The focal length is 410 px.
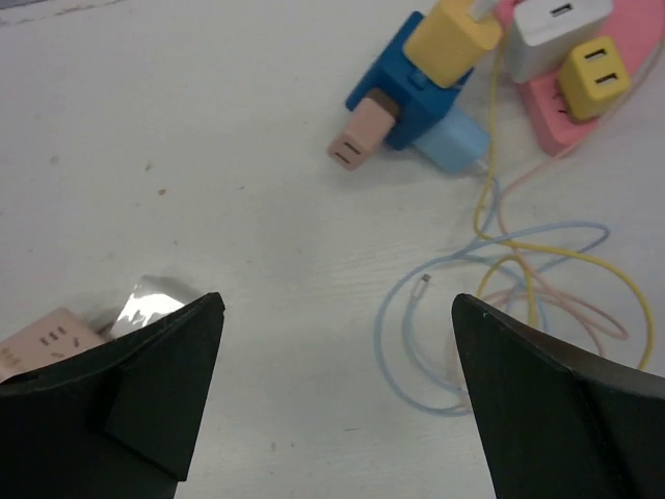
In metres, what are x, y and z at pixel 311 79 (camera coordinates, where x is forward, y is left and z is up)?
(0.358, 0.026, 0.155)

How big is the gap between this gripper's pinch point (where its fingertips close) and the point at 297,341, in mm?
192

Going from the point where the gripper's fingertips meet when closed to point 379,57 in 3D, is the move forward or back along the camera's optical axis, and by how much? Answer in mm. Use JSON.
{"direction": "forward", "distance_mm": 118}

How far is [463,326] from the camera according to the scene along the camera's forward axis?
13.4 cm

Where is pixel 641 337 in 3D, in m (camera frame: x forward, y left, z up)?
(0.313, -0.233, -0.063)

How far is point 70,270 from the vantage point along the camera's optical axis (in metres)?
0.352

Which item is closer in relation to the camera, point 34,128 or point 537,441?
point 537,441

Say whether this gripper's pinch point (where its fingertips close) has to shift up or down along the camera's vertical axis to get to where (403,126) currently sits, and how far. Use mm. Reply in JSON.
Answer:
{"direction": "up", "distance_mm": 113}

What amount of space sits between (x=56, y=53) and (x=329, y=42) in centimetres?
25.8

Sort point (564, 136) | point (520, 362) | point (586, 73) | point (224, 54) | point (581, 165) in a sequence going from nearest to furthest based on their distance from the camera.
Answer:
point (520, 362) < point (586, 73) < point (564, 136) < point (581, 165) < point (224, 54)

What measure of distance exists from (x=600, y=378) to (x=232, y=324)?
0.982 ft

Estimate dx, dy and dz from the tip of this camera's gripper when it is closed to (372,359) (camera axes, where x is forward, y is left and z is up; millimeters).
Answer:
(176, -27, -64)

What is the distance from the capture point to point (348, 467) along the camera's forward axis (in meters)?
0.316

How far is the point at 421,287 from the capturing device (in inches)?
12.97

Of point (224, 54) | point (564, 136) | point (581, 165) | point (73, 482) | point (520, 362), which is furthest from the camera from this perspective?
point (224, 54)

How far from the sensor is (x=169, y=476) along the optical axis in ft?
0.342

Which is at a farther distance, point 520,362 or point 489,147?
point 489,147

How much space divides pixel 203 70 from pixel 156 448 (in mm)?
353

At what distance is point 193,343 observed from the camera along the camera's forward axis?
0.398 ft

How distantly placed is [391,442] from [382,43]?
1.097 feet

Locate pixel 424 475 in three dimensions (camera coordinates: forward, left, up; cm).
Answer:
(31.2, -6.4, -16.9)

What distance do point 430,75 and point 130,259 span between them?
0.924ft

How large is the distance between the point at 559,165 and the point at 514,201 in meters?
0.048

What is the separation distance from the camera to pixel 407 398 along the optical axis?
319 millimetres

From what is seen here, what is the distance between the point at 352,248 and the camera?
13.27 inches

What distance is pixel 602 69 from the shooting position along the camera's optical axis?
262mm

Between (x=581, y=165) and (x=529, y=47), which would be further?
(x=581, y=165)
